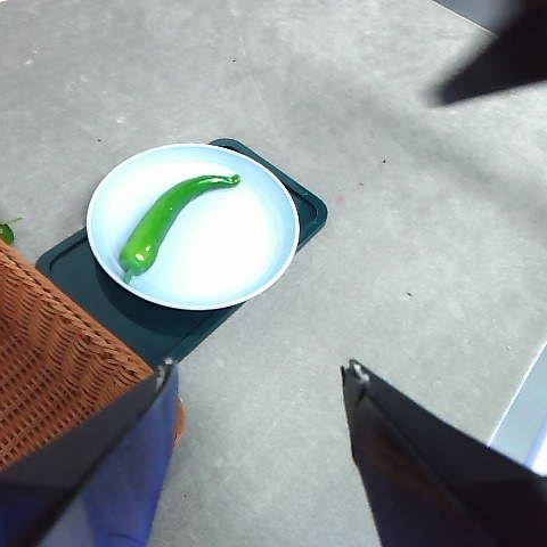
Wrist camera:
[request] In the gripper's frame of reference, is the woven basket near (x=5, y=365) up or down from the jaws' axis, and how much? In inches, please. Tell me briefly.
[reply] Move the gripper 5.5 inches down.
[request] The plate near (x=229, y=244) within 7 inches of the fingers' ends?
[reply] No.
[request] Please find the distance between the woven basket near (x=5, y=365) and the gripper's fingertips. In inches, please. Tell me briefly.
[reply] It's 13.7 inches.
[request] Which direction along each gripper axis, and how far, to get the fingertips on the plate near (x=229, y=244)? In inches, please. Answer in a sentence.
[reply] You'd move 1.3 inches to the left, 3.2 inches down and 15.0 inches forward.
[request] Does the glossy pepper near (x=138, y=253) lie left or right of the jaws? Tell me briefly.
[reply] For the glossy pepper, it's left.
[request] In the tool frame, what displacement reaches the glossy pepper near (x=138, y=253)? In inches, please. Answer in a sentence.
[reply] Go 4.4 inches to the left, 2.9 inches down and 12.9 inches forward.
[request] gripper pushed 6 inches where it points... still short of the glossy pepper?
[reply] Yes.
